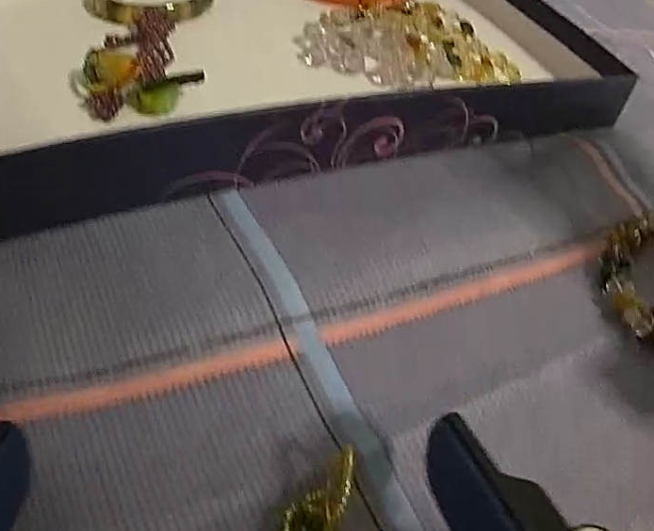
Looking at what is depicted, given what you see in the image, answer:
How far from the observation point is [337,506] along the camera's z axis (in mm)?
120

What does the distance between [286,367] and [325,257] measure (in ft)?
0.131

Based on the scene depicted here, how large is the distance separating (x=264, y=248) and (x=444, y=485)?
8.9cm

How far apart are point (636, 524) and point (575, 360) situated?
5.4 centimetres

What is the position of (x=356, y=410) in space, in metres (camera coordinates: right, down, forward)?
(0.008, 0.036, 0.140)

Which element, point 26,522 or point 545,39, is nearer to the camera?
point 26,522

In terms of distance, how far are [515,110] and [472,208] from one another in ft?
0.172

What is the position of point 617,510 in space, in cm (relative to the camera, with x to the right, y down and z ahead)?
(8.2, 6.5, 13.4)

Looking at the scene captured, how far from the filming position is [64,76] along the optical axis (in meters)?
0.206

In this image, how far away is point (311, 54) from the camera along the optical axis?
0.796ft

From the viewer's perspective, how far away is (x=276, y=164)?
0.181 m

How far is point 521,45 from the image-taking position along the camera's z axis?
306mm

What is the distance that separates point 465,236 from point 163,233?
0.097 meters

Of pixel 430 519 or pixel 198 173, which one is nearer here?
pixel 430 519

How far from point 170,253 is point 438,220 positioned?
8.9 cm

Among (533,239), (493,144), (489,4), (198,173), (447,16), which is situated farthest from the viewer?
(489,4)

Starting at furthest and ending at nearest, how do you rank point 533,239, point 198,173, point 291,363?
point 533,239
point 198,173
point 291,363

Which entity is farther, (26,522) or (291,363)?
(291,363)

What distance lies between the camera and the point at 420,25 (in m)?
0.254

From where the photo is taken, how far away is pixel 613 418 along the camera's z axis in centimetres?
15.4

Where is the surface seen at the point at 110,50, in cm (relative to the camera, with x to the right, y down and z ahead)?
(-8.0, -8.4, 20.0)

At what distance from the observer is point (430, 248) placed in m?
0.182

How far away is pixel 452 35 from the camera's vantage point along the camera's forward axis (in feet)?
0.847
